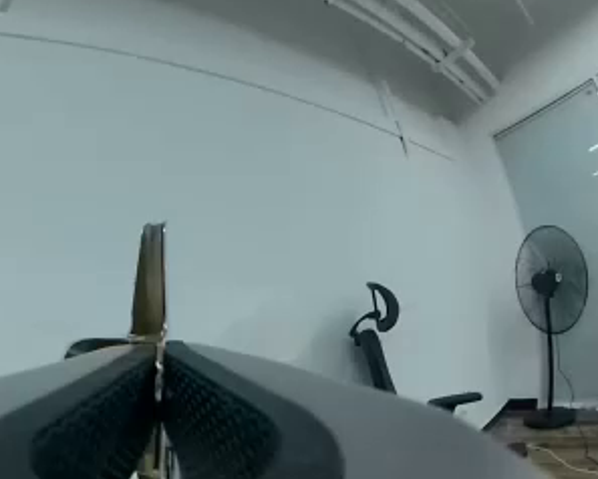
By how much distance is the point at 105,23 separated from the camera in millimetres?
997

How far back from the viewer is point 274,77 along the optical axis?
1585 mm

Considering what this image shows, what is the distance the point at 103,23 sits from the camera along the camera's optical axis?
984 millimetres

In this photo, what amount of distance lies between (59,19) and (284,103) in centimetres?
121.7

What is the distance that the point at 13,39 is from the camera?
26.92 inches

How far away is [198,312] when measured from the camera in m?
1.008

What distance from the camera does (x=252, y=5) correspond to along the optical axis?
5.703 feet

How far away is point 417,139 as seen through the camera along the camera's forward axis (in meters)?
2.489

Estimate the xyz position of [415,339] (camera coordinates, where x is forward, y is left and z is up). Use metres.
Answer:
(1.806, -0.663, -0.544)

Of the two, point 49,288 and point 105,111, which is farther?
point 105,111

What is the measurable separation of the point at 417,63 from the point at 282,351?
3.315 m

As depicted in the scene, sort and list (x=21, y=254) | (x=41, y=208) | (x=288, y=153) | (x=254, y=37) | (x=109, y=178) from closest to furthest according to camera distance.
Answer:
(x=21, y=254)
(x=41, y=208)
(x=109, y=178)
(x=288, y=153)
(x=254, y=37)

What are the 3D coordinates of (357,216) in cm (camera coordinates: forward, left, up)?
(169.4, -30.4, 11.6)

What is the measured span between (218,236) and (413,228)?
1371mm

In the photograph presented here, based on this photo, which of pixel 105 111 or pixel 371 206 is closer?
pixel 105 111

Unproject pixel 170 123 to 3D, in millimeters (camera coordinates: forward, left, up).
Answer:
(1094, 491, 468)

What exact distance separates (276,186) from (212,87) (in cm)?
55.6

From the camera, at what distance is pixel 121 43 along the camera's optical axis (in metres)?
1.017

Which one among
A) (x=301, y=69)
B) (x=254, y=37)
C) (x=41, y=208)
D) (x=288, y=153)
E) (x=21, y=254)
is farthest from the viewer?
(x=301, y=69)

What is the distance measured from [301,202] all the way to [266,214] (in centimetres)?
21.5

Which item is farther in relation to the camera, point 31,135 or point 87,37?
point 87,37

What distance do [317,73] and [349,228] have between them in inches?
40.65

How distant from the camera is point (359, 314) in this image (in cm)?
153.1
